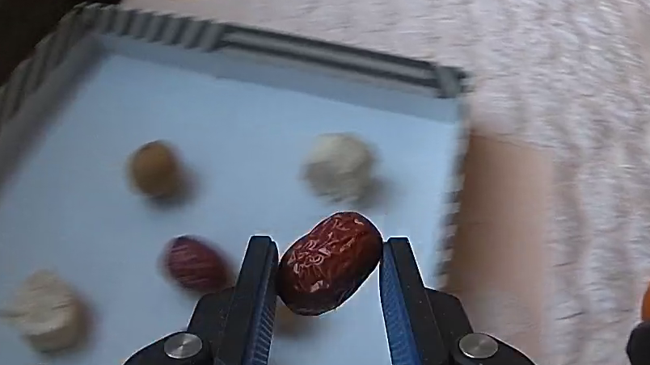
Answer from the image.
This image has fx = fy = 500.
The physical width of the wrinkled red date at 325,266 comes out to 0.7 in.
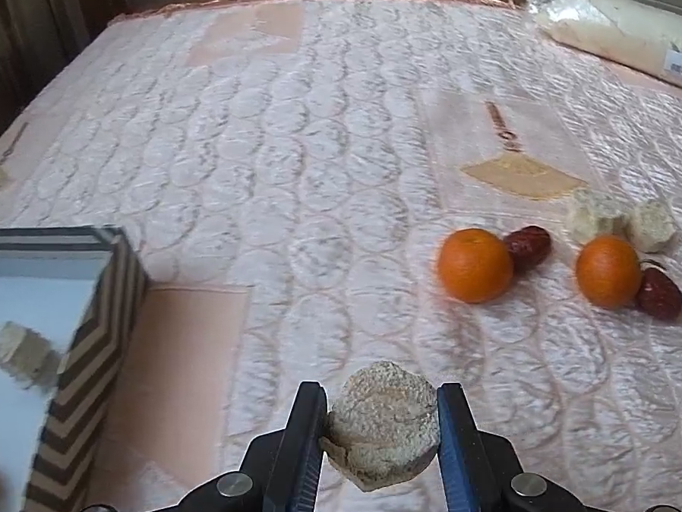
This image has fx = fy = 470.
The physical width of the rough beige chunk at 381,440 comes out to 1.1 in.
